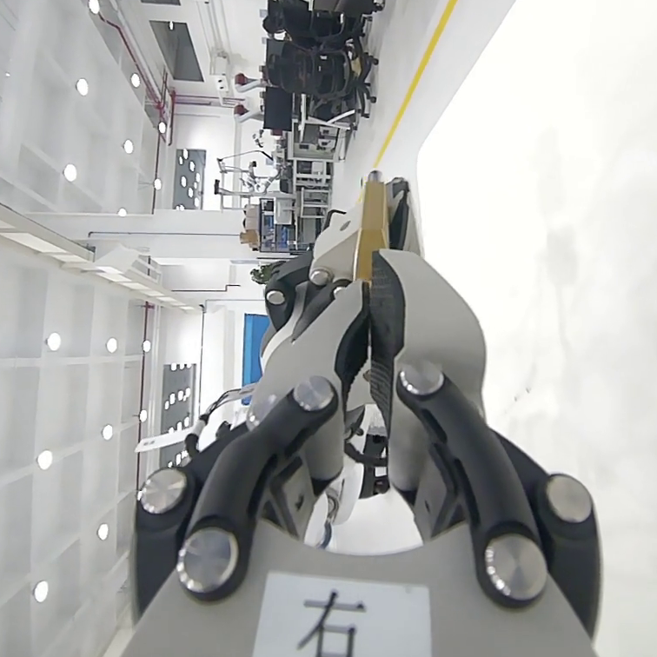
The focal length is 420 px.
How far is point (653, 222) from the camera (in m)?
0.229
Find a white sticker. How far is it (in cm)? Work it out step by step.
Position in the image: (324, 629)
Edges: (258, 624), (430, 640)
Size in pixels = √((430 - 258)² + (640 - 624)²) = 173 px
Real size ≈ 2.2 cm
Depth = focal length · real size / size in pixels = 420 · 2.2 / 173 = 5.3 cm
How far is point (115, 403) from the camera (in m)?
5.303
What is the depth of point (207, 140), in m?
6.261
